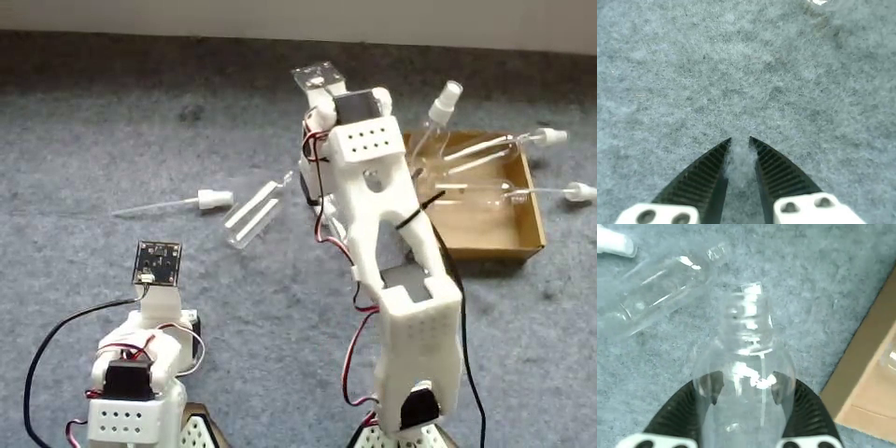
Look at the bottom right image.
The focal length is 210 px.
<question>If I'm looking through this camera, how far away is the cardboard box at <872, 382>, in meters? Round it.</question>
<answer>0.21 meters</answer>
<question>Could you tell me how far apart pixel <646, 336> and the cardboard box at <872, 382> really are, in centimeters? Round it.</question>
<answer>22 centimeters</answer>
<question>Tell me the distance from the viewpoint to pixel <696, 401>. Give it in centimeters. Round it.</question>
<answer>10 centimeters</answer>
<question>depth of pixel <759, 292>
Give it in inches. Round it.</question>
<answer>7 inches</answer>
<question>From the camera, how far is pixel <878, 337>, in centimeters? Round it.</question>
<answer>16 centimeters</answer>
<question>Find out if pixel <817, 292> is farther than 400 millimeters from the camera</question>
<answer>no</answer>
